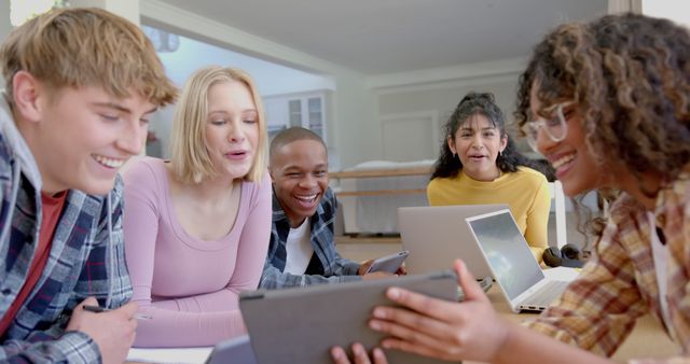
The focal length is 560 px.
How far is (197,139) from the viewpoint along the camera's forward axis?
1.40m

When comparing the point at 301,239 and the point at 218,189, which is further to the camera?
the point at 301,239

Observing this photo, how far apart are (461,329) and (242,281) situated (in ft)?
2.69

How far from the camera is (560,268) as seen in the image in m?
1.70

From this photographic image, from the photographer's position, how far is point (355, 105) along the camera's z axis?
9977mm

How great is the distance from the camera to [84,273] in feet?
3.41

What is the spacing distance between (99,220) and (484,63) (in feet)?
29.3

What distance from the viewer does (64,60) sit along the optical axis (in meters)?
0.85

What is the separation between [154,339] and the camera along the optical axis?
3.54ft

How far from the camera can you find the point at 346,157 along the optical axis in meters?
9.88

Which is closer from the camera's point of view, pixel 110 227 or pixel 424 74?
pixel 110 227

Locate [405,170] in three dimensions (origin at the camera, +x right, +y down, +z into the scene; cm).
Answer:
(65, -12, 592)

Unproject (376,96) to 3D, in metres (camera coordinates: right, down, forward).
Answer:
(0.60, -1.61, 10.45)

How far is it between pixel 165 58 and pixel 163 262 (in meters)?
9.27

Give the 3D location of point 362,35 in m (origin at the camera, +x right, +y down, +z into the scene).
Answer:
(0.22, -1.86, 7.05)

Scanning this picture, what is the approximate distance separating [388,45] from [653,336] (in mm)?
7037

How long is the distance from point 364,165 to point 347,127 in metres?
3.78

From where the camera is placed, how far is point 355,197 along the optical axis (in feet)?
21.2

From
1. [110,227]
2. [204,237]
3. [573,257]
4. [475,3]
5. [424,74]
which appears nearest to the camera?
[110,227]

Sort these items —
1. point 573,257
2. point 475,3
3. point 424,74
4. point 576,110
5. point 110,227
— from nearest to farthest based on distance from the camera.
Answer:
point 576,110, point 110,227, point 573,257, point 475,3, point 424,74

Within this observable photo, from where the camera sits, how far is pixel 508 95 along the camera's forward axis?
9578mm

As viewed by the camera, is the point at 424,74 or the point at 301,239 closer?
the point at 301,239

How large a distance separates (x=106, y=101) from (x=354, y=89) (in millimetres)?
9174
